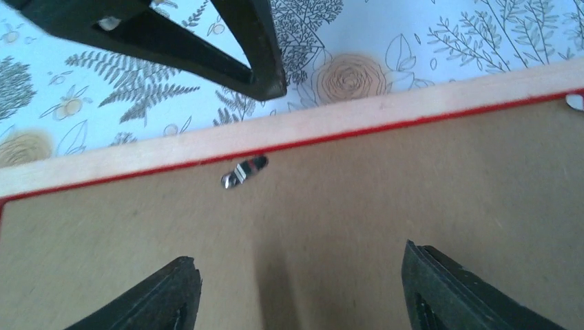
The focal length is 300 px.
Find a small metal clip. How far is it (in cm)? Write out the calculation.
Position in the image: (248, 168)
Endpoints: (222, 185), (265, 156)
Apparent size = √((265 - 222)² + (185 - 156)²) = 52 px
Real size ≈ 2.4 cm
Distance = focal length · real size / apparent size = 300 · 2.4 / 52 = 13.8 cm
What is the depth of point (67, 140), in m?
0.170
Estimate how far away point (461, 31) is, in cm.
16.9
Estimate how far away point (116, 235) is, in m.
0.139
